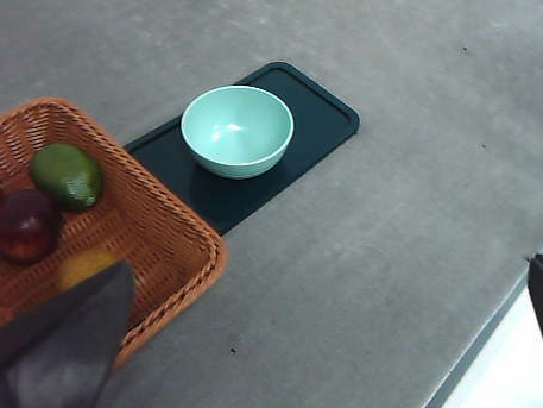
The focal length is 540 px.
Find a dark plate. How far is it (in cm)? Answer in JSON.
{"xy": [314, 112], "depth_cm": 69.7}
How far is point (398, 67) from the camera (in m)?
0.780
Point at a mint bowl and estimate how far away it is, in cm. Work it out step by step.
Location: (238, 131)
Edges: (181, 132), (292, 132)
Size in pixels = 292 − 181 = 111 px
Actual size ≈ 12.2 cm
Distance from the camera = focal length × actual size / size in pixels = 540 × 12.2 / 111 = 59.4 cm
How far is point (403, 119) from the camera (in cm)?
70.9
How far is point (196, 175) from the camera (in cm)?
61.0
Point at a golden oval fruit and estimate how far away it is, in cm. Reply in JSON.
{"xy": [67, 176], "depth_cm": 51.7}
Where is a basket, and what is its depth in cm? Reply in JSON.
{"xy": [175, 234], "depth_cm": 51.1}
